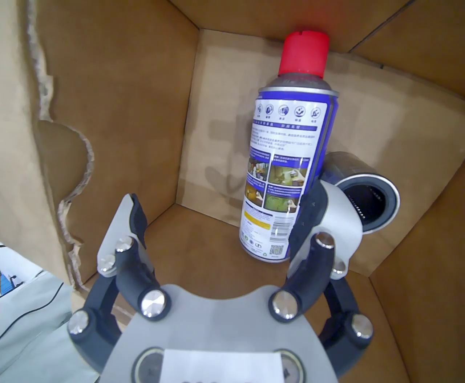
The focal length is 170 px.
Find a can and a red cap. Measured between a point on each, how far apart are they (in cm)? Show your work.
Can: at (296, 109), depth ≈ 11.4 cm
Red cap: at (306, 49), depth ≈ 11.2 cm
Offset across the image ≈ 4.3 cm
Depth offset = 11.4 - 11.2 = 0.2 cm
Straight-line distance = sqrt(offset across the image^2 + depth offset^2) = sqrt(4.3^2 + 0.2^2) = 4.3 cm
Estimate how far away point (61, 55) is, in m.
0.071
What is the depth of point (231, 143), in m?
0.198
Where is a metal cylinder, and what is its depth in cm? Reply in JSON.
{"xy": [373, 196], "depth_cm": 12.8}
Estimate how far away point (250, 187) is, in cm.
15.9
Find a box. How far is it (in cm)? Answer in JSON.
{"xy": [120, 97], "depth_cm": 10.8}
